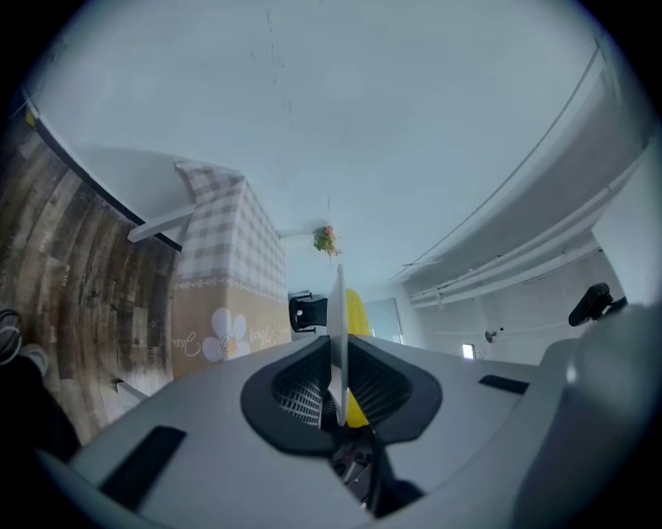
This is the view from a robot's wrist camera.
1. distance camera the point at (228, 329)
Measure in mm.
313 mm.
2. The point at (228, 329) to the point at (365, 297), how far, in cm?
298.5 cm.
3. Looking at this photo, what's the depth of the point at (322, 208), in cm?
75.2 cm.
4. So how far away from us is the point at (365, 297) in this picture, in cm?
310.9 cm.
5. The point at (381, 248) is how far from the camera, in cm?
133.3 cm.
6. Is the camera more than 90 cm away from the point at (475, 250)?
Yes.
